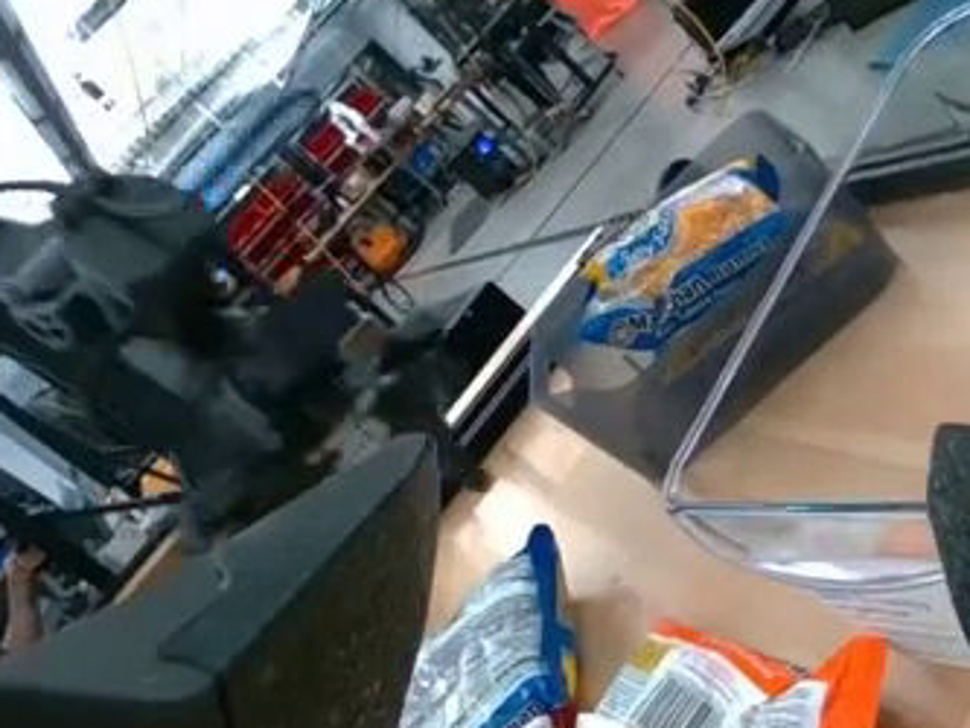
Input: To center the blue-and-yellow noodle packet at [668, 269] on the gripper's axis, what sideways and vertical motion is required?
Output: It's 26 mm right and 97 mm down.
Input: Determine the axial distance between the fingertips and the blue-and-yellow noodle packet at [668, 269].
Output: 384 mm along the approach axis.
